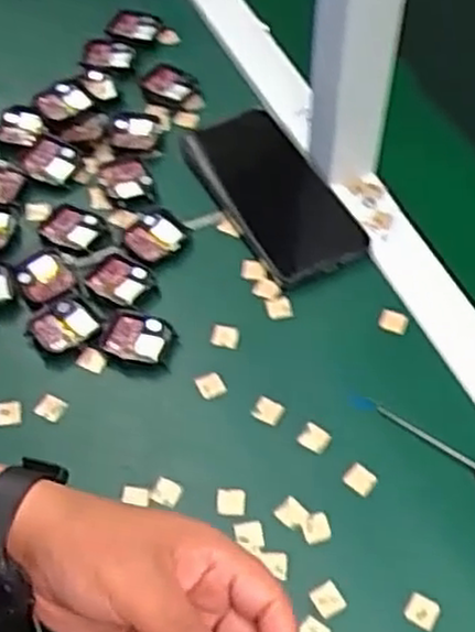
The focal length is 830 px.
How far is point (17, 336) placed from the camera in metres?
0.571

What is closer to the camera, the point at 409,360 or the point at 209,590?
the point at 209,590

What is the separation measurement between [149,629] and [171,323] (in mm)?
249

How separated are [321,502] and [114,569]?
0.166 meters

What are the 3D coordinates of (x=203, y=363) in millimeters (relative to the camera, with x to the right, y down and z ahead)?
(-22, 32, 554)

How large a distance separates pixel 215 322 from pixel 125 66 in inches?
10.81

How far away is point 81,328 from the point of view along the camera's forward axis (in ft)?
1.861

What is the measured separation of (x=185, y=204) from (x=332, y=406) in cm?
20.0

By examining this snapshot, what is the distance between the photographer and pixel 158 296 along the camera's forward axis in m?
0.583

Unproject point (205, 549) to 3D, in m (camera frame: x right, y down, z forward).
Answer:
(-0.015, 0.111, 0.386)

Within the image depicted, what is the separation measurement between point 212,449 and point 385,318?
15.4cm

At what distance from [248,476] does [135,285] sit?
0.166m

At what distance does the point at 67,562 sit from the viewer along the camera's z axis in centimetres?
37.2

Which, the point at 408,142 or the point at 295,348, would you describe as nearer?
the point at 295,348

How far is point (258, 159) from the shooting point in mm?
649

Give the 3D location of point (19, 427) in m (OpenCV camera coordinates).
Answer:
(-0.137, 0.071, 0.530)

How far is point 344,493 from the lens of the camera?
0.495 metres

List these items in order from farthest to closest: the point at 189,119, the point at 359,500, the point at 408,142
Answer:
1. the point at 408,142
2. the point at 189,119
3. the point at 359,500

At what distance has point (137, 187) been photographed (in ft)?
2.106

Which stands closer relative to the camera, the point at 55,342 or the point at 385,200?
the point at 55,342

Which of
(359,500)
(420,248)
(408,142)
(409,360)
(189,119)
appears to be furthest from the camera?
(408,142)

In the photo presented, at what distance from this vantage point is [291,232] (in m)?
0.613

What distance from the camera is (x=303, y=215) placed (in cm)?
62.0
